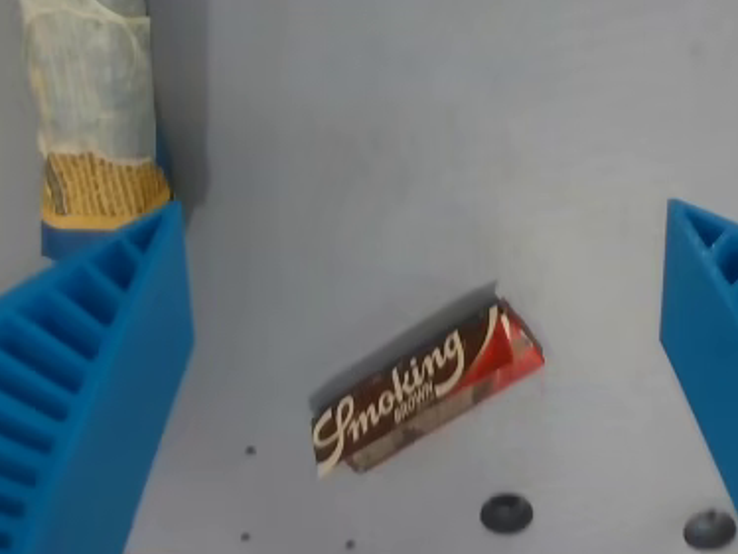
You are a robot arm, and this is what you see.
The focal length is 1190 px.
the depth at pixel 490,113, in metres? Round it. 0.34 m.
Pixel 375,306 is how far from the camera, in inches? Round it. 15 in.
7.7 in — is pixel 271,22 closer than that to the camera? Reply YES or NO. NO.
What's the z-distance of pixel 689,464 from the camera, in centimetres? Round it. 40 cm.
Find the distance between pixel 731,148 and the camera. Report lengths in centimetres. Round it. 35 cm.
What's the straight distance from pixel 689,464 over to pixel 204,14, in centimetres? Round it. 22 cm.
